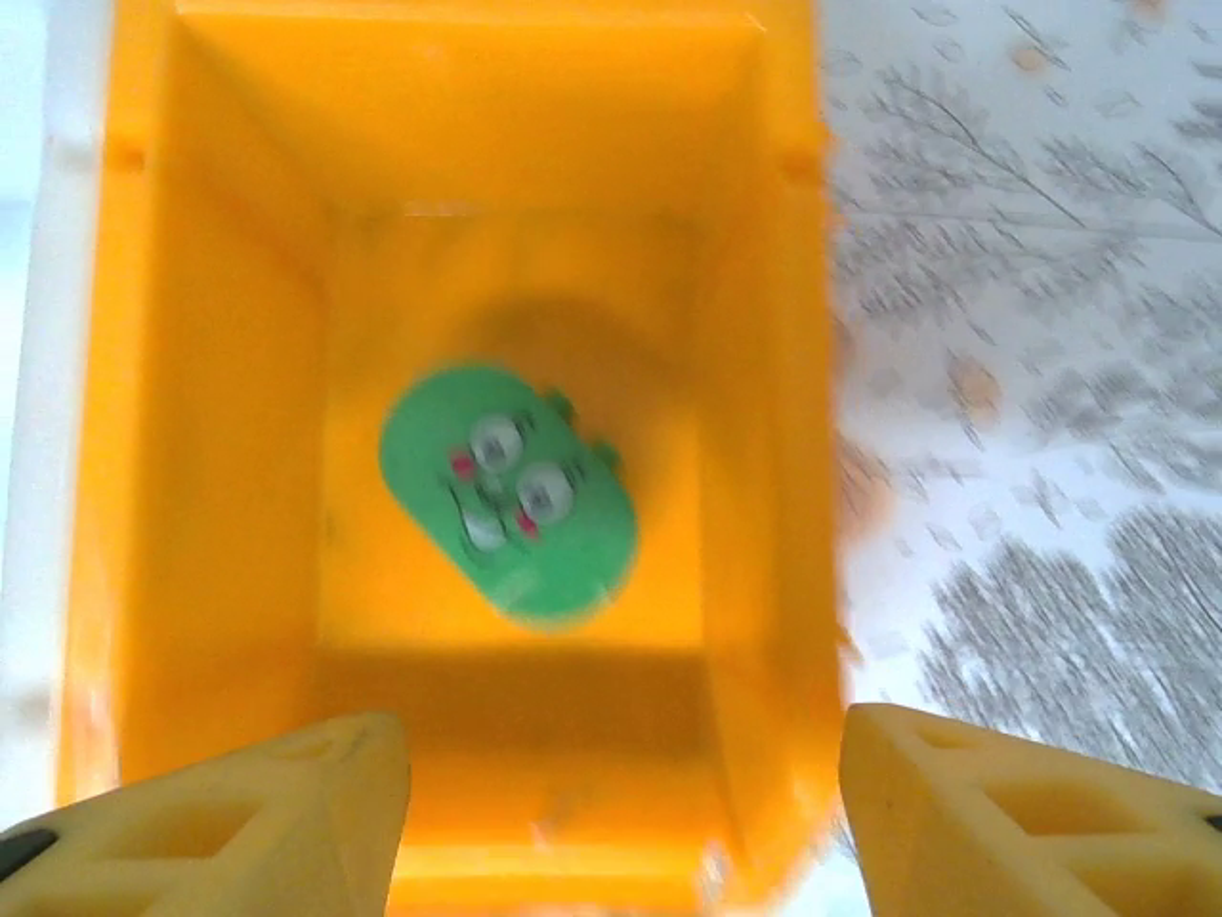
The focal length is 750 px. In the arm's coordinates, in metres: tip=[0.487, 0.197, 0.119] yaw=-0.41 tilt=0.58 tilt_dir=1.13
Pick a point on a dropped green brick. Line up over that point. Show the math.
Dropped green brick: at (514, 497)
Spot straight below the gripper: (613, 651)
Gap right in the picture ≈ -0.021 m
Gap up in the picture ≈ 0.037 m
Picture right, in the arm's axes = (cos(yaw), sin(yaw)) = (cos(-0.41), sin(-0.41)) = (0.917, -0.399)
Picture up, in the arm's axes = (-sin(yaw), cos(yaw)) = (0.399, 0.917)
Move = gap right × picture right + gap up × picture up = -0.021 × (0.917, -0.399) + 0.037 × (0.399, 0.917) = (-0.004, 0.042) m
Target = tip + move = (0.487, 0.197) + (-0.004, 0.042) = (0.483, 0.239) m
Length of the move = √((-0.004)² + 0.042²) = 0.042 m
Lined up to begin with (within 0.02 m)? 0.042 ≥ 0.02, so no
